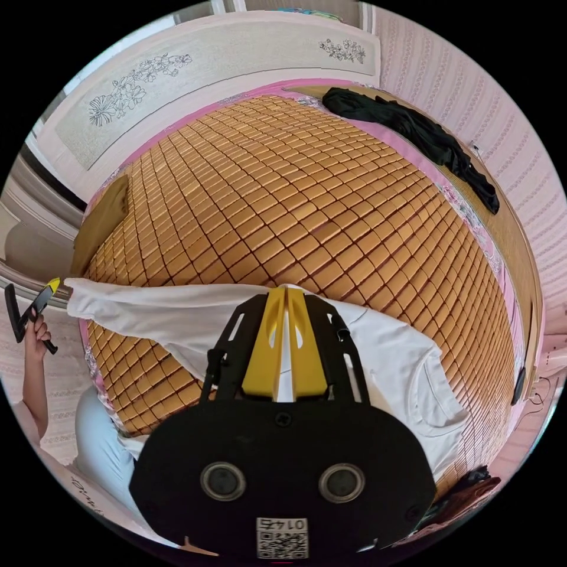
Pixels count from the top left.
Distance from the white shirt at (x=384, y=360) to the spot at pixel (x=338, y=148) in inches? 15.3
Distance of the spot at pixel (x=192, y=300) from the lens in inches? 7.0
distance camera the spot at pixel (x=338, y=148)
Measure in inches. 10.2
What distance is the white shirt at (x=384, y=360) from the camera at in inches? 6.6
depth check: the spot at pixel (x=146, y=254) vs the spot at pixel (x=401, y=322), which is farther spot at pixel (x=146, y=254)
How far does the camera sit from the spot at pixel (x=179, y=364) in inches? 6.8
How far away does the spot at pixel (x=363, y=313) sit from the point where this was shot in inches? 6.8
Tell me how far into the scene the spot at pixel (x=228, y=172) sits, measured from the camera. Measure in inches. 9.6
